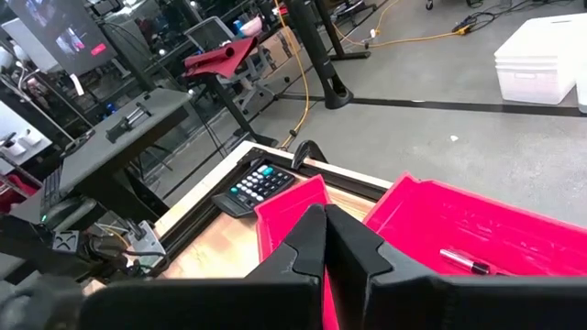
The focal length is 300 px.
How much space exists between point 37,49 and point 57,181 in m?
2.03

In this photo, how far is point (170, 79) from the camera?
3.24 meters

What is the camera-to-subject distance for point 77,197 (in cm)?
88.5

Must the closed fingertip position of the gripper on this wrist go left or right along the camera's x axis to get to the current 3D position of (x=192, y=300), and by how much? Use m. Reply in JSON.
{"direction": "left", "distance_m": 0.023}

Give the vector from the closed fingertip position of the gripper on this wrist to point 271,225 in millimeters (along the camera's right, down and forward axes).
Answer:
(-52, 69, 316)

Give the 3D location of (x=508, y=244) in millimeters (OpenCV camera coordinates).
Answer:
(197, 76, 279)

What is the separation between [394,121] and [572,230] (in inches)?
76.27

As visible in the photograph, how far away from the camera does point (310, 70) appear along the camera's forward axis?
3.53 meters

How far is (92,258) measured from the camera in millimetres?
489

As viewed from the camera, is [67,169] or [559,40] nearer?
[67,169]

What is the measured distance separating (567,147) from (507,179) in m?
0.29

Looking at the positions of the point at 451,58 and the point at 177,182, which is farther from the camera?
the point at 177,182

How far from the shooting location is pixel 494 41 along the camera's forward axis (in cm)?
222.2

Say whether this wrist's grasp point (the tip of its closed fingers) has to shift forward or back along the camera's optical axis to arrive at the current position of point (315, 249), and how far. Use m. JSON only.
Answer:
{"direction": "back", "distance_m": 0.040}

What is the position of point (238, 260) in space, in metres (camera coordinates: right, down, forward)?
(-0.105, 0.164, 0.505)

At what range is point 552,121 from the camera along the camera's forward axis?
1470 millimetres

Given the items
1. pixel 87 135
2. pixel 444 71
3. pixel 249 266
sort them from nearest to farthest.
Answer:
pixel 249 266 → pixel 87 135 → pixel 444 71

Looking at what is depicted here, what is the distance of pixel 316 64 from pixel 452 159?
134.3cm

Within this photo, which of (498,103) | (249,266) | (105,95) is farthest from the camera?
(105,95)

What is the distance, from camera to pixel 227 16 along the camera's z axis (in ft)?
10.57

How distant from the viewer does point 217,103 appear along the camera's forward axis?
3.63 meters

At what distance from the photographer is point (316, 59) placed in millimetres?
2401

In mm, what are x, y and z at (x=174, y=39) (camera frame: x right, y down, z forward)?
(-1350, -1345, 3184)

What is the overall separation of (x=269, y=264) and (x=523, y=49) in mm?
1968

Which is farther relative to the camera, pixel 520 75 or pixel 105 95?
pixel 105 95

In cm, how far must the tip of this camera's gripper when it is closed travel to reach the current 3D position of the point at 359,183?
38.7

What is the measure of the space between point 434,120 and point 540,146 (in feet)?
1.96
